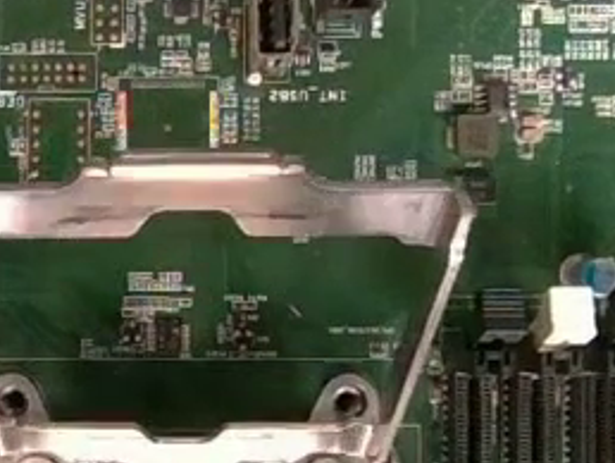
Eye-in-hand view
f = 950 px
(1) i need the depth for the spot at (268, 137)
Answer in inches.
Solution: 6.3
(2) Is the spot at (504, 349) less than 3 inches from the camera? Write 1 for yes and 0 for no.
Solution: 0
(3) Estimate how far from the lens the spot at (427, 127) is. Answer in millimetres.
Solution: 165
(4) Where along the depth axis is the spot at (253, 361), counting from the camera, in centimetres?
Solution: 15.7
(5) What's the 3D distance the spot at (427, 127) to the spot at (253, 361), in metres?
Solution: 0.049
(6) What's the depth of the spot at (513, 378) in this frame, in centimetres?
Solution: 15.9
